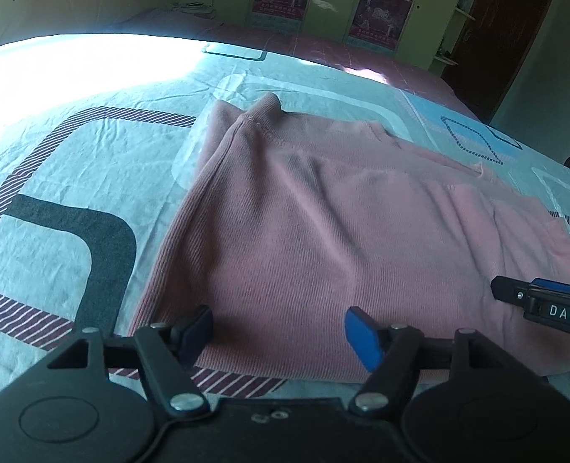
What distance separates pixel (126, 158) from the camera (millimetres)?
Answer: 241
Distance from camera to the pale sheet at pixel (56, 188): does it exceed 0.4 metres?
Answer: No.
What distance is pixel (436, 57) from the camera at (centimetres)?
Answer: 219.0
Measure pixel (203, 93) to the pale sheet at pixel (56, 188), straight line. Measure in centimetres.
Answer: 20.9
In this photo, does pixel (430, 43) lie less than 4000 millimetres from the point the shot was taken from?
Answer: Yes.
